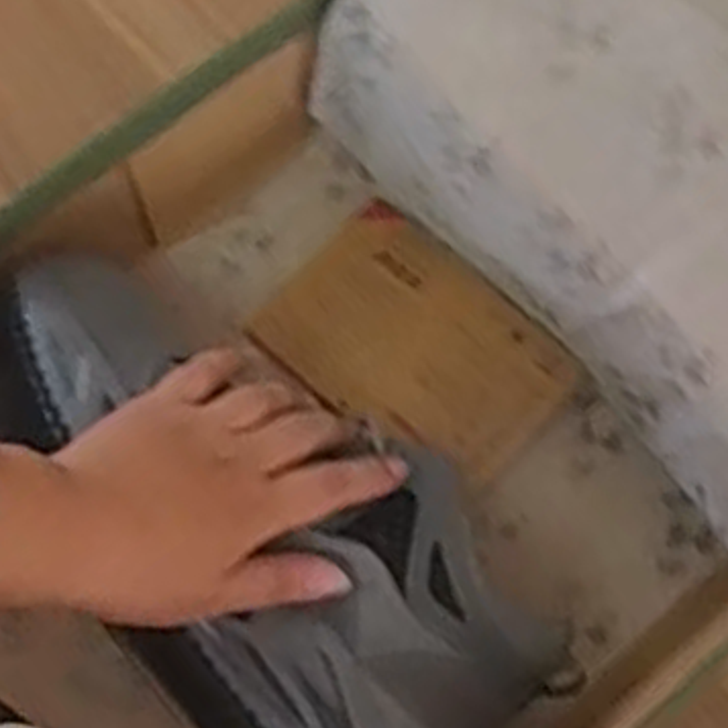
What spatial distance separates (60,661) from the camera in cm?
63.8

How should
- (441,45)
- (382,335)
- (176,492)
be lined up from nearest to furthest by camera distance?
(176,492)
(441,45)
(382,335)

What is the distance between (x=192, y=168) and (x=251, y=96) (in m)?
0.048

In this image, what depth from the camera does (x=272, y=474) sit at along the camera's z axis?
0.545 meters

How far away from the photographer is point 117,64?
0.776 m

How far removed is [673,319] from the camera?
0.556m

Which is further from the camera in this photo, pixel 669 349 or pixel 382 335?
pixel 382 335

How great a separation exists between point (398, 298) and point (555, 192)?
0.139 m

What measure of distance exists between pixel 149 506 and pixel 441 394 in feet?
0.669

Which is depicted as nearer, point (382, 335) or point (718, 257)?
point (718, 257)

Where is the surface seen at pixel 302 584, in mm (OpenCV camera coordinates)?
(-24, 86, 543)

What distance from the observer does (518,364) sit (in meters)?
0.674

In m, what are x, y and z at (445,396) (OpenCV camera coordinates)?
(0.040, 0.016, 0.676)

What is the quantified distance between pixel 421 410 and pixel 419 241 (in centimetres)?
8.8

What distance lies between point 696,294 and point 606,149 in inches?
2.79

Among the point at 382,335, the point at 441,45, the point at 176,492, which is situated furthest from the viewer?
the point at 382,335

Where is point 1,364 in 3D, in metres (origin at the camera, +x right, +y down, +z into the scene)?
(-0.169, 0.000, 0.638)

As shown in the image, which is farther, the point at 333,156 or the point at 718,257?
the point at 333,156

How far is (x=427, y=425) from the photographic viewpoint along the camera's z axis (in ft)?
2.213

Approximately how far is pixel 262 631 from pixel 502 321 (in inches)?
8.28

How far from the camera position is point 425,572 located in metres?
0.556

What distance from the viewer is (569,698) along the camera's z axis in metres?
0.610

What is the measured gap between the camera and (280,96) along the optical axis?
2.153 ft
